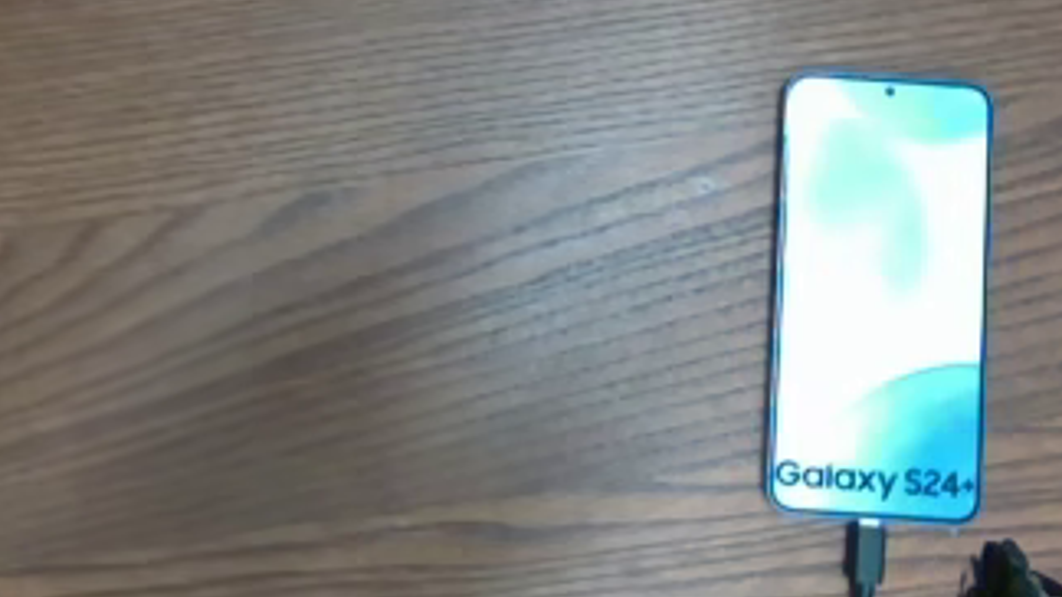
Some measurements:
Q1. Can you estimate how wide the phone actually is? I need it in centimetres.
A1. 7.3 centimeters

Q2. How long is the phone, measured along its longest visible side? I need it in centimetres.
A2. 15.8 centimeters

